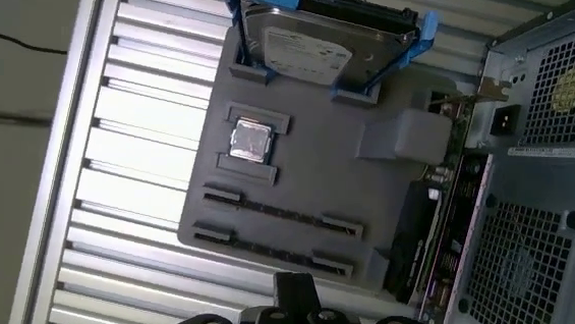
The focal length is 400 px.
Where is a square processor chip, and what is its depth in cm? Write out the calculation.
Location: (251, 136)
Endpoints: (231, 135), (269, 145)
Size in pixels = √((269 − 231)² + (145 − 135)²) = 39 px
Physical size ≈ 3.5 cm
Depth = focal length × physical size ÷ size in pixels = 400 × 3.5 ÷ 39 = 35.9 cm
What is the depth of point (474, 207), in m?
0.316
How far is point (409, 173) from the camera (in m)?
0.365
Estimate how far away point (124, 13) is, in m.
0.370
